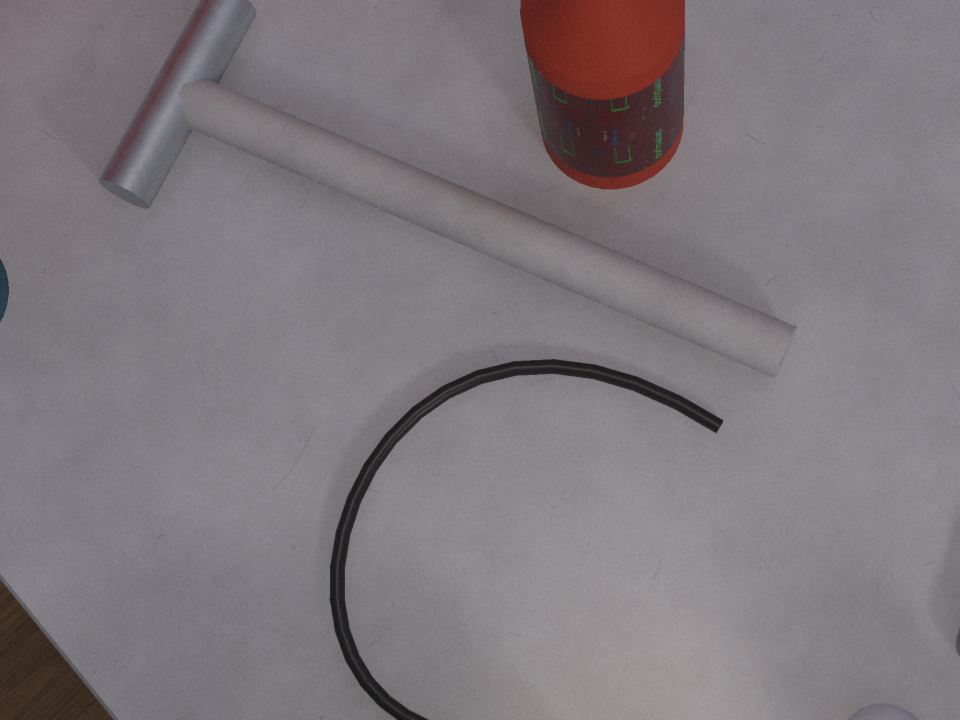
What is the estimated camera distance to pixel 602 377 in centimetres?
77.9

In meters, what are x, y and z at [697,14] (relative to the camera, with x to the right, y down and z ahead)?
(0.104, -0.165, 0.830)

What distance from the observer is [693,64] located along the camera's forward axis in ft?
2.700

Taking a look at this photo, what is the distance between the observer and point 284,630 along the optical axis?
76.9cm

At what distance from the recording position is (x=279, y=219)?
2.702 ft

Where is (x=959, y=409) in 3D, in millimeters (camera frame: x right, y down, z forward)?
(211, 22, 764)

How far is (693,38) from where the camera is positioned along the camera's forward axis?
2.713ft

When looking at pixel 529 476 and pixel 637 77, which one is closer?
pixel 637 77

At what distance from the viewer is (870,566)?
0.749 meters

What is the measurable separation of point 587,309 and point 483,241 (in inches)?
2.25

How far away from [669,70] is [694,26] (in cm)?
12.0

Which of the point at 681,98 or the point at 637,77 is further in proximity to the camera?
the point at 681,98

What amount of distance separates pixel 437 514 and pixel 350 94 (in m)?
0.211

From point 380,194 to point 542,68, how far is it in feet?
0.391

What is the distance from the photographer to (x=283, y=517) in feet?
2.570

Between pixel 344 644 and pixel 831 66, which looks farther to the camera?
pixel 831 66

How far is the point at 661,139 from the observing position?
0.776m

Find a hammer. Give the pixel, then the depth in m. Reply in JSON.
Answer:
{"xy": [410, 195], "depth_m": 0.793}
